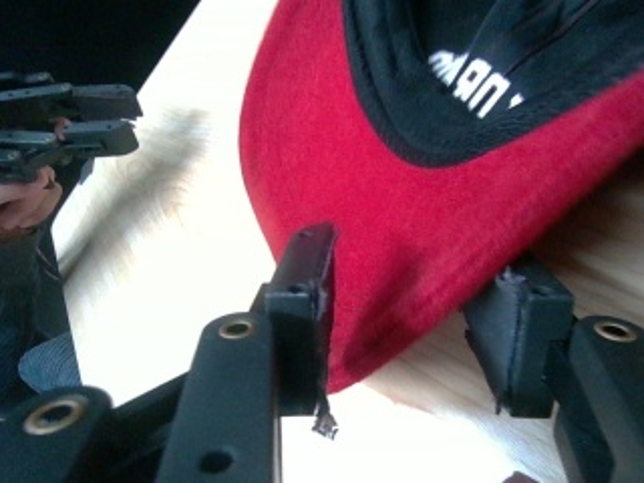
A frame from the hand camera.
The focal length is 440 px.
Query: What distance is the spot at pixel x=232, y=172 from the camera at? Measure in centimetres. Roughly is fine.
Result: 29cm
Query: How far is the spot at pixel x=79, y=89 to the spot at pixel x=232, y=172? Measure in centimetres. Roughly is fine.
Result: 13cm
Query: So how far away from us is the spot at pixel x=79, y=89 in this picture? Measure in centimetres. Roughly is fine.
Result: 32cm
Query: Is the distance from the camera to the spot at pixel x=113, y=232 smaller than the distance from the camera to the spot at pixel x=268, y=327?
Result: no
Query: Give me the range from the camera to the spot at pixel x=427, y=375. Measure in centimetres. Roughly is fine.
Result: 13cm
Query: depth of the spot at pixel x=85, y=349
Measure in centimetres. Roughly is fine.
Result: 32cm
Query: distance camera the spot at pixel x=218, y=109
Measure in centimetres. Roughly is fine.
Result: 35cm
